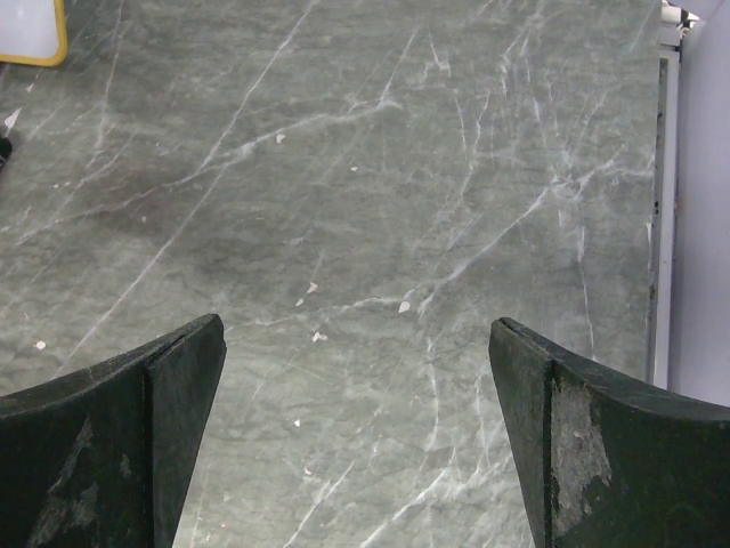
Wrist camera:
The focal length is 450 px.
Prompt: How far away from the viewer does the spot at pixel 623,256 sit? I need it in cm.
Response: 37.6

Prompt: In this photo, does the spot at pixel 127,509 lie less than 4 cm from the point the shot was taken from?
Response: no

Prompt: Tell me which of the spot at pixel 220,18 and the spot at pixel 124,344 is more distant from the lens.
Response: spot at pixel 220,18

